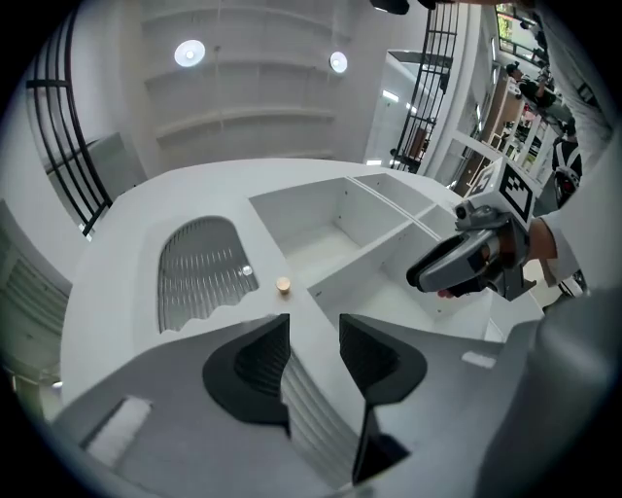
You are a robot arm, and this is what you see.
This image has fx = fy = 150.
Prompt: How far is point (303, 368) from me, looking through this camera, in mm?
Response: Roughly 141 millimetres.

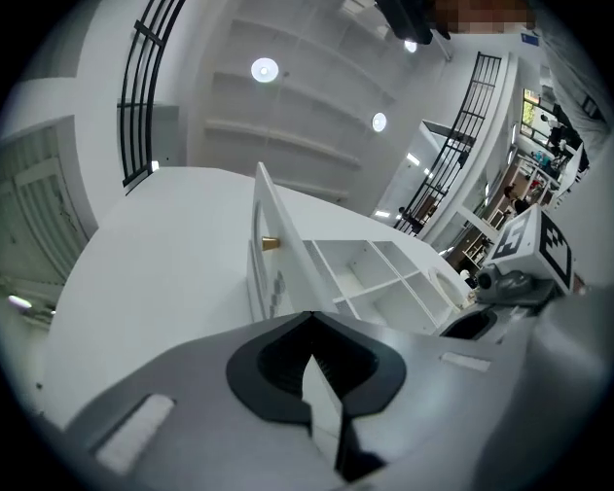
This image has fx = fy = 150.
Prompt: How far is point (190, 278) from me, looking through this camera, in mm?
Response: Roughly 567 millimetres.

